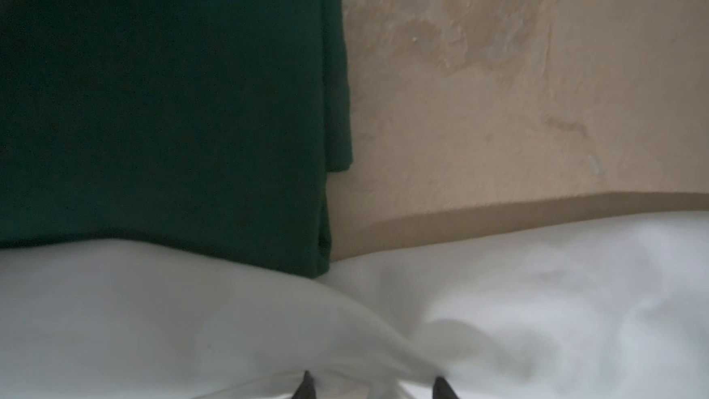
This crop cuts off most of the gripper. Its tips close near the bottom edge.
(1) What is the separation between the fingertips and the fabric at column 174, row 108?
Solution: 0.106 meters.
